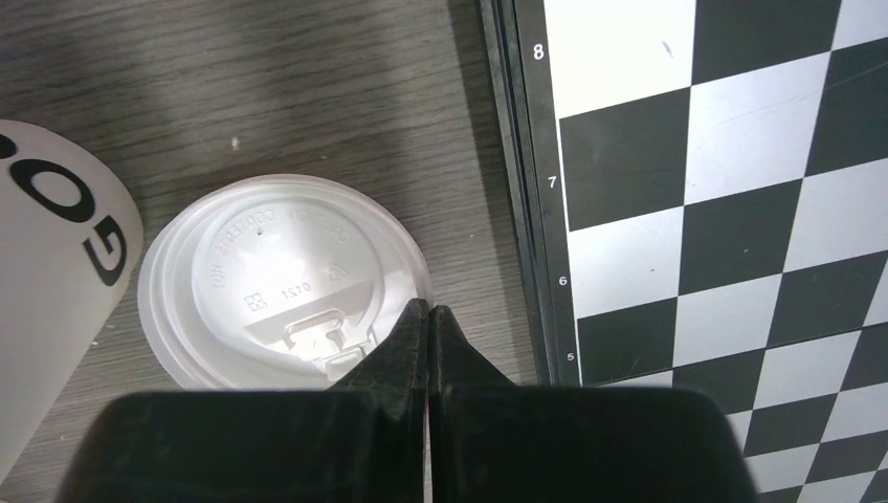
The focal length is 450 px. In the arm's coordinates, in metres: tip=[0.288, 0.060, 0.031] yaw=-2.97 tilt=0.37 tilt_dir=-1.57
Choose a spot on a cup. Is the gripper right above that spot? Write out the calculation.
Cup: pixel (72, 224)
Where the gripper would land: (426, 278)
Error right in the picture: about -0.091 m
Error up in the picture: about 0.040 m
Picture right, in the arm's axes = (cos(yaw), sin(yaw)) = (cos(-2.97), sin(-2.97)) = (-0.985, -0.171)
Picture up, in the arm's axes = (-sin(yaw), cos(yaw)) = (0.171, -0.985)
Move = error right * picture right + error up * picture up = -0.091 * (-0.985, -0.171) + 0.040 * (0.171, -0.985) = (0.096, -0.024) m
Goal = tip + move = (0.288, 0.060) + (0.096, -0.024) = (0.384, 0.036) m
Distance to move = sqrt(0.096^2 + (-0.024)^2) = 0.099 m
Lined up (within 0.02 m)? 0.099 >= 0.02, so no
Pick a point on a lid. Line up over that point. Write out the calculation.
Lid: pixel (282, 277)
Where the gripper would land: (426, 278)
Error right in the picture: about -0.049 m
Error up in the picture: about 0.010 m
Picture right, in the arm's axes = (cos(yaw), sin(yaw)) = (cos(-2.97), sin(-2.97)) = (-0.985, -0.171)
Picture up, in the arm's axes = (-sin(yaw), cos(yaw)) = (0.171, -0.985)
Move = error right * picture right + error up * picture up = -0.049 * (-0.985, -0.171) + 0.010 * (0.171, -0.985) = (0.050, -0.001) m
Goal = tip + move = (0.288, 0.060) + (0.050, -0.001) = (0.338, 0.059) m
Distance to move = sqrt(0.050^2 + (-0.001)^2) = 0.050 m
Lined up already (within 0.02 m)? 0.050 >= 0.02, so no
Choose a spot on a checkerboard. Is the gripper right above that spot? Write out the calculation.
Checkerboard: pixel (719, 94)
Where the gripper would land: (426, 278)
Error right in the picture: about 0.077 m
Error up in the picture: about 0.069 m
Picture right, in the arm's axes = (cos(yaw), sin(yaw)) = (cos(-2.97), sin(-2.97)) = (-0.985, -0.171)
Picture up, in the arm's axes = (-sin(yaw), cos(yaw)) = (0.171, -0.985)
Move = error right * picture right + error up * picture up = 0.077 * (-0.985, -0.171) + 0.069 * (0.171, -0.985) = (-0.064, -0.081) m
Goal = tip + move = (0.288, 0.060) + (-0.064, -0.081) = (0.224, -0.021) m
Distance to move = sqrt((-0.064)^2 + (-0.081)^2) = 0.103 m
Lined up (within 0.02 m)? 0.103 >= 0.02, so no
